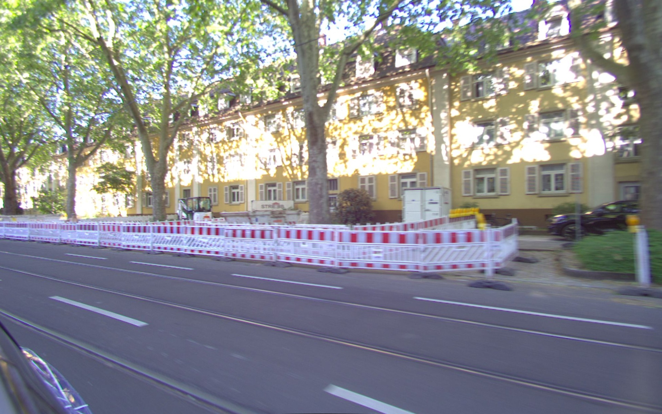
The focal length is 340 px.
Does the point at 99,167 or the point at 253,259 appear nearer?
the point at 253,259

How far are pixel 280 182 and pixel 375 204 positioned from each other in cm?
886

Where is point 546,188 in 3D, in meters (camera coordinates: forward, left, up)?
(19.64, -12.58, 0.98)

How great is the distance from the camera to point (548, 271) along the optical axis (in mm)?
8511

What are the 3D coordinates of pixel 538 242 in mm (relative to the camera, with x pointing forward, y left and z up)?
(14135, -8717, -1459)

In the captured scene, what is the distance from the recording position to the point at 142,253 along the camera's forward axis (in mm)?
14278

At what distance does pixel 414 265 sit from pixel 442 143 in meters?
14.0

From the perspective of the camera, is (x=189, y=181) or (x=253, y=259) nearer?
(x=253, y=259)

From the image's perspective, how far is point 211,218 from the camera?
18.7 metres

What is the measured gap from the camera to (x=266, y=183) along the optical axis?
2969 centimetres

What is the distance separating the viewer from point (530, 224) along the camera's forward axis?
19594mm

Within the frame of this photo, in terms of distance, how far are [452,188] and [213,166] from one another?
22.5 metres

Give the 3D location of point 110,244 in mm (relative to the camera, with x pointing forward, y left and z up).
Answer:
(15003, 9405, -1627)

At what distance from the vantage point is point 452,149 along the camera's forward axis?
21923 mm

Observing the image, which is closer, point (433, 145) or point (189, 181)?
point (433, 145)

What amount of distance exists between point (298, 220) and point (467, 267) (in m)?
9.80

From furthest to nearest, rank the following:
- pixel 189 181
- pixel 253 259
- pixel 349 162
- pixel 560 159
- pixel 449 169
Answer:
pixel 189 181
pixel 349 162
pixel 449 169
pixel 560 159
pixel 253 259

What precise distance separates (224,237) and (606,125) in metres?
19.5

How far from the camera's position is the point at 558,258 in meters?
10.4

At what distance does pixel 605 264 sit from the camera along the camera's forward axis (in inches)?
293

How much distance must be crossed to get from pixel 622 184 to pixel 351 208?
47.3 ft

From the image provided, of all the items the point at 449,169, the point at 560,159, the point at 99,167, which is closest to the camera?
the point at 560,159

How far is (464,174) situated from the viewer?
21498 millimetres
